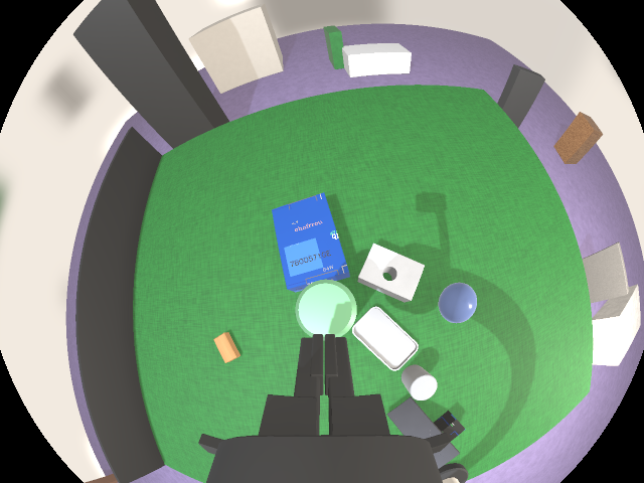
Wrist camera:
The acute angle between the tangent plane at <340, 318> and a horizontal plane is 0 deg.
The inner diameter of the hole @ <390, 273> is 19mm.
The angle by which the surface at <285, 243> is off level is 0 deg.
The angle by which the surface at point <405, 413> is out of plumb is 63 deg.
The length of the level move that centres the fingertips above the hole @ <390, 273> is 94mm.
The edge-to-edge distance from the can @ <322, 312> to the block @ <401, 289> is 24mm.
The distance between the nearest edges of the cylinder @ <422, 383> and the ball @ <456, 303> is 73mm.
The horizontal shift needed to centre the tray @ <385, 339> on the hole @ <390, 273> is 88mm.
